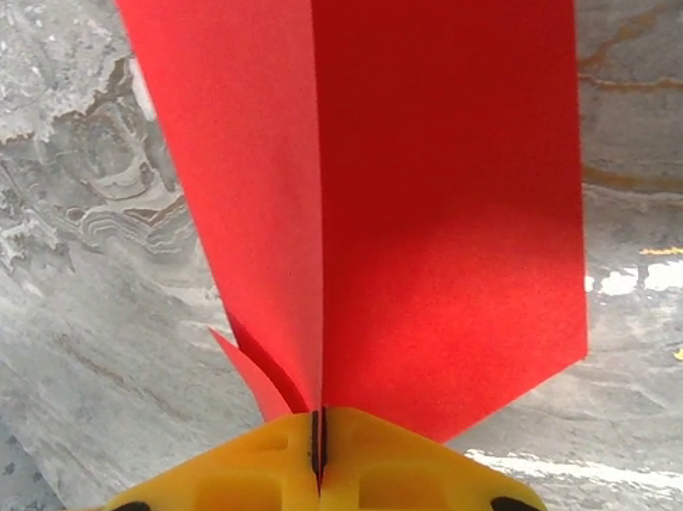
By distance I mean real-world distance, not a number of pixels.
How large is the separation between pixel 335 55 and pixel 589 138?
0.048 meters

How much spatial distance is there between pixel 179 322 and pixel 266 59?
0.132m

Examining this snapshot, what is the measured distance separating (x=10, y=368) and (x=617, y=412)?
0.447 m

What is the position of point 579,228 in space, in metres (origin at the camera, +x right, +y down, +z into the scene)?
(0.044, -0.005, 0.103)

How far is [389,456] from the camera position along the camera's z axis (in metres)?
0.075

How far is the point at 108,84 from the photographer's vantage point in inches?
6.49

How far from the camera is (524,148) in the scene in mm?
99

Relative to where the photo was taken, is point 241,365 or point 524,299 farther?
point 241,365

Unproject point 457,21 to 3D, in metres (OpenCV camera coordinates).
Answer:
(0.019, -0.039, 0.091)

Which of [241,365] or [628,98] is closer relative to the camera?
[628,98]

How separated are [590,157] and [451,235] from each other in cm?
2.9

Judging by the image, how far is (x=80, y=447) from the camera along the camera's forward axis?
41.5 cm

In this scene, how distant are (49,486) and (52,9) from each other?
0.574 meters

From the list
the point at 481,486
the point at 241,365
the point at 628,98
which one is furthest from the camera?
the point at 241,365

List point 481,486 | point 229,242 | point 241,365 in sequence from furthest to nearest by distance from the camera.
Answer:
point 241,365, point 229,242, point 481,486

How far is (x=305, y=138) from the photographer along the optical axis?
11.6 centimetres

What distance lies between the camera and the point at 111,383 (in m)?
0.299

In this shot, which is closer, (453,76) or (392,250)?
(453,76)

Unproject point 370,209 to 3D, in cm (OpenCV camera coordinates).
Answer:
(0.6, -1.0, 11.6)

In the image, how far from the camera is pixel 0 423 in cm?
60.6

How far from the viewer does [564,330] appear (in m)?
0.115

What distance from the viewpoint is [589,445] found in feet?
0.422

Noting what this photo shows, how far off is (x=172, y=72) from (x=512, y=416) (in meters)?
0.122
